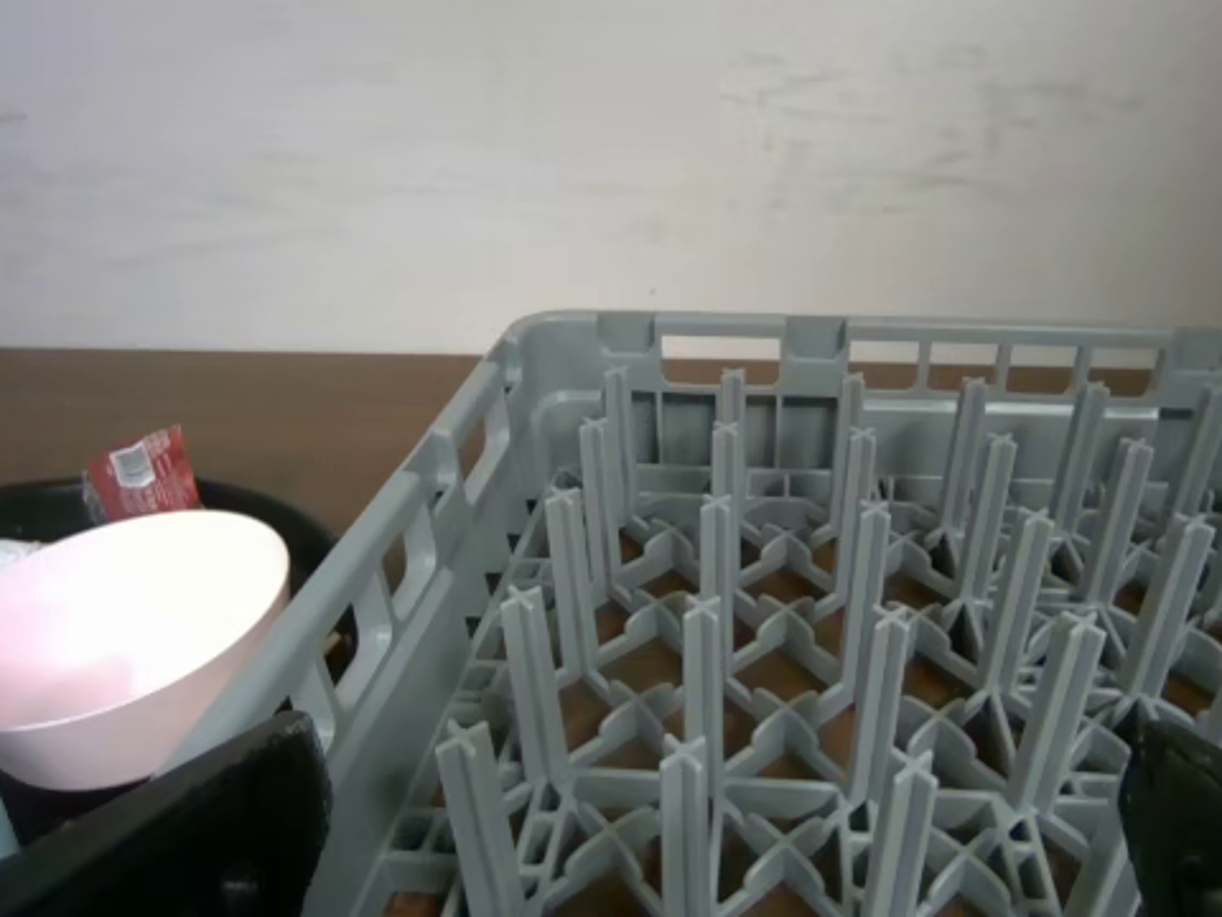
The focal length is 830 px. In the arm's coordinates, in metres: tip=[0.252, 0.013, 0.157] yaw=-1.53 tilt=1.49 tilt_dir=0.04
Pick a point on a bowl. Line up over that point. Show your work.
Bowl: pixel (100, 638)
Where the gripper would land: below the image
Offset right in the image ≈ -0.256 m
Offset up in the image ≈ 0.193 m
Image right, in the arm's axes = (cos(yaw), sin(yaw)) = (cos(-1.53), sin(-1.53)) = (0.041, -0.999)
Image up, in the arm's axes = (-sin(yaw), cos(yaw)) = (0.999, 0.041)
Move = offset right × image right + offset up × image up = -0.256 × (0.041, -0.999) + 0.193 × (0.999, 0.041) = (0.182, 0.264) m
Goal = tip + move = (0.252, 0.013) + (0.182, 0.264) = (0.434, 0.277) m
Distance to move = √(0.182² + 0.264²) = 0.321 m
Lined up already (within 0.02 m)? 0.321 ≥ 0.02, so no
